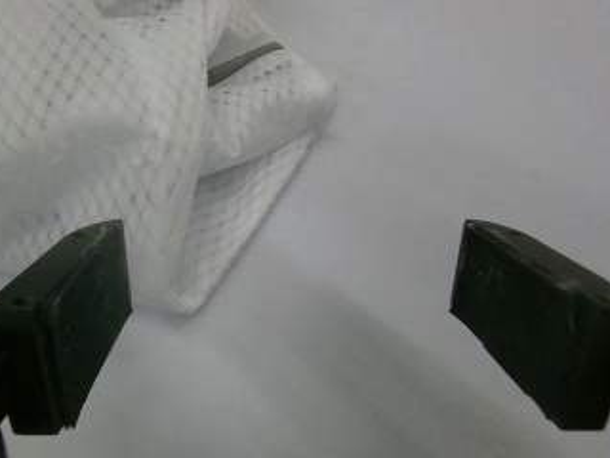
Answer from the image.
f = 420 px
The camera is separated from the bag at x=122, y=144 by 13cm.
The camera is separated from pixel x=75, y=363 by 7cm.
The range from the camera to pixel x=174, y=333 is 15cm.
